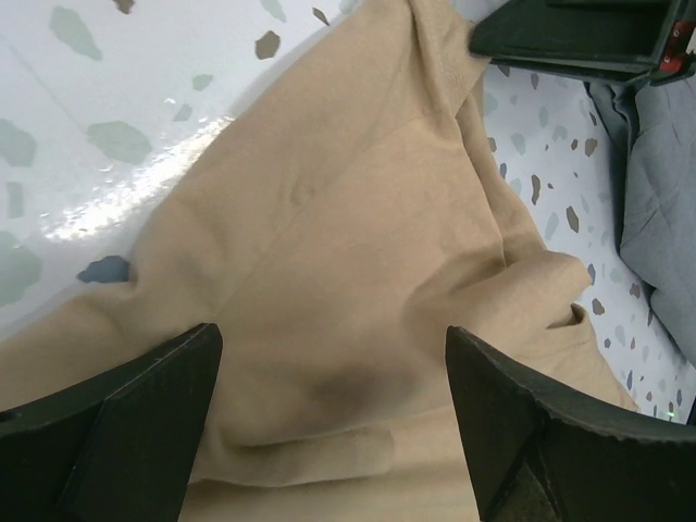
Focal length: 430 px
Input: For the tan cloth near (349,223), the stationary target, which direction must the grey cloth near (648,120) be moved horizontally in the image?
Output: left
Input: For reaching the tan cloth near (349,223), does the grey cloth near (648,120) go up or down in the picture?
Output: down
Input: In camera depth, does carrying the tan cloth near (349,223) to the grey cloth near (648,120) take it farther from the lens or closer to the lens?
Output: farther
